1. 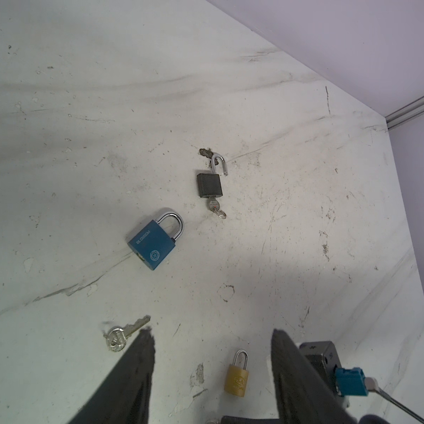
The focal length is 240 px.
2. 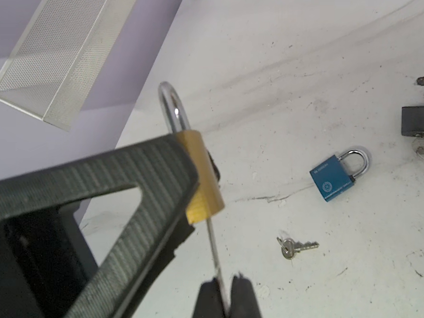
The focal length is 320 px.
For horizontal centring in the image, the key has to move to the left.
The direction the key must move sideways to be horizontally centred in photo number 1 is right.
